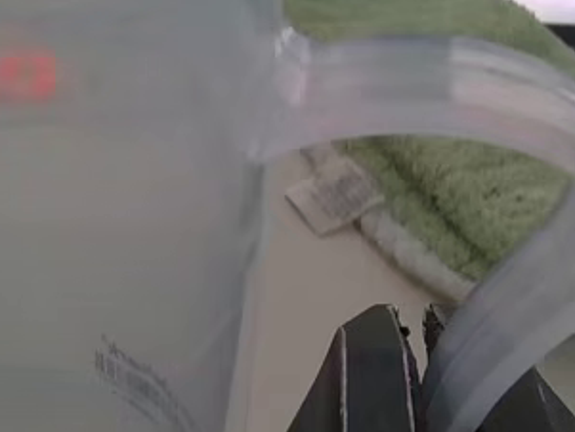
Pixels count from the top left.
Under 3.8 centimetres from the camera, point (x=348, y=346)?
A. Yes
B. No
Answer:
B.
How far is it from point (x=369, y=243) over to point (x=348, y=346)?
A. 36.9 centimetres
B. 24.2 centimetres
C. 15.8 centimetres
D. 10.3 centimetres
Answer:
C.
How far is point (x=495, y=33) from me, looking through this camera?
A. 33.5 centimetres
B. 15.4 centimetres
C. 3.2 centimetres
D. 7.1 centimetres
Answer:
A.
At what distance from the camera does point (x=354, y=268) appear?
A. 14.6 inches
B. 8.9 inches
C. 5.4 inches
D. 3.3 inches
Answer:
B.
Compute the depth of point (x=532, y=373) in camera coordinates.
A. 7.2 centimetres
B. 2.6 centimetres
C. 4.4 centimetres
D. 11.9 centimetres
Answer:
A.
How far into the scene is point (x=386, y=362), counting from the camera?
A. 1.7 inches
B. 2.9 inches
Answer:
B.
